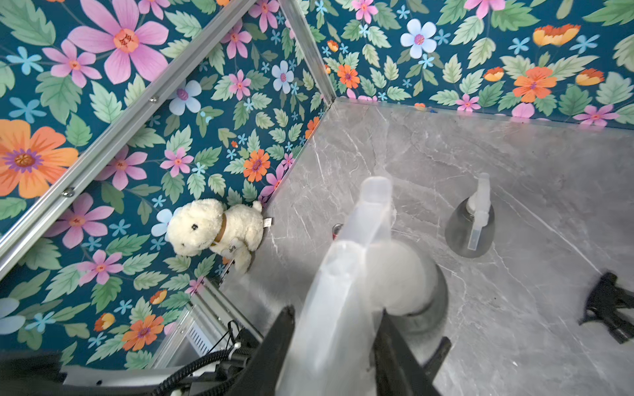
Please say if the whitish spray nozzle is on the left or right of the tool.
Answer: right
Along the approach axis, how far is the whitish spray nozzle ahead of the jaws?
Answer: 8.4 inches
